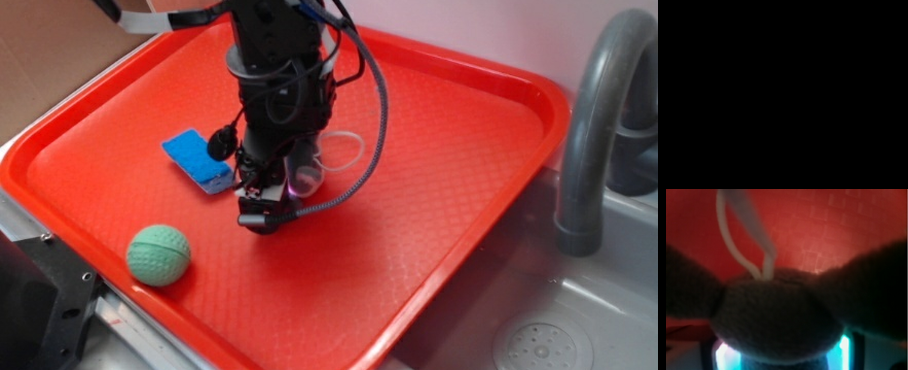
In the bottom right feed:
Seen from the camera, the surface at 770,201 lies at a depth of 7.8 cm.
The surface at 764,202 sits 7.8 cm from the camera.
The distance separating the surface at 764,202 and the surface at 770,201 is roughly 0.4 cm.
